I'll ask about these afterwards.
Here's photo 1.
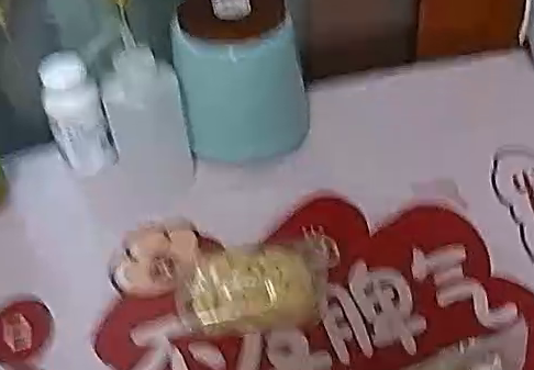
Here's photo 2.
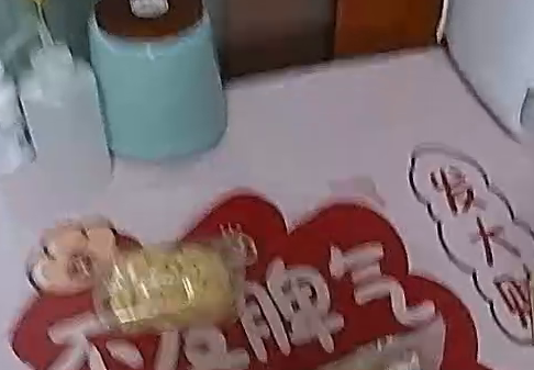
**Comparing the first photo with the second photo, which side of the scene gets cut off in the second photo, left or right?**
Left.

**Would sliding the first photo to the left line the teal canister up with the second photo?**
Yes.

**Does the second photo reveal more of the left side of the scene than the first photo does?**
No.

